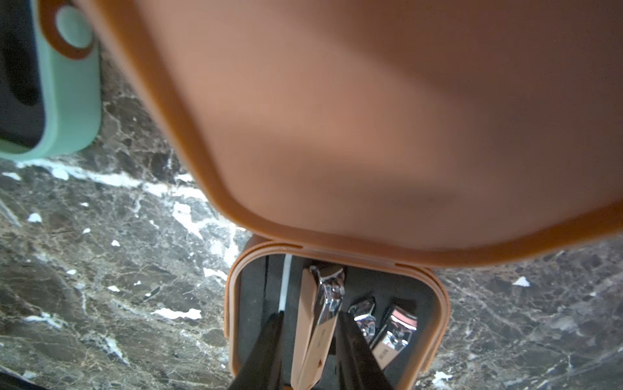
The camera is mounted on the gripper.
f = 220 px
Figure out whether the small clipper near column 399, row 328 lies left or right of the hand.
right
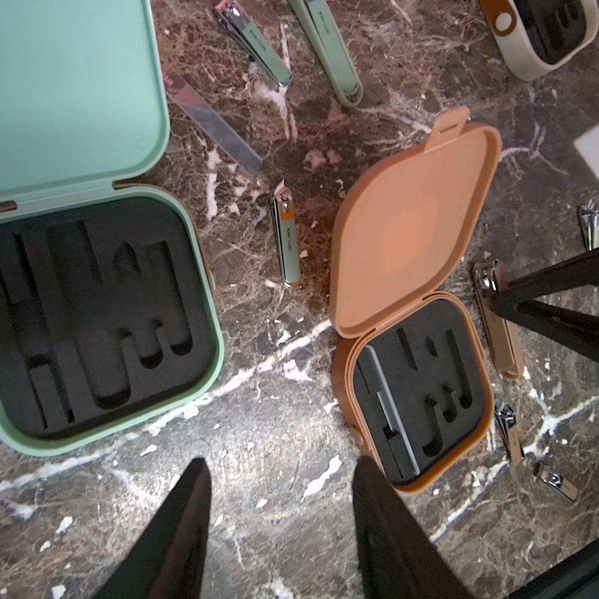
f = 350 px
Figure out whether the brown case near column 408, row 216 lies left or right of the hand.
right
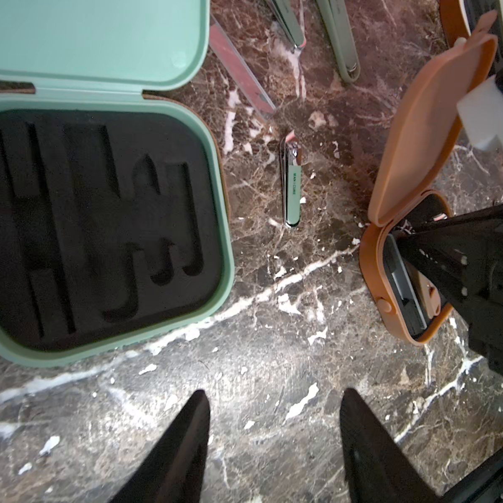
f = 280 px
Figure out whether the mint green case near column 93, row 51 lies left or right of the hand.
left
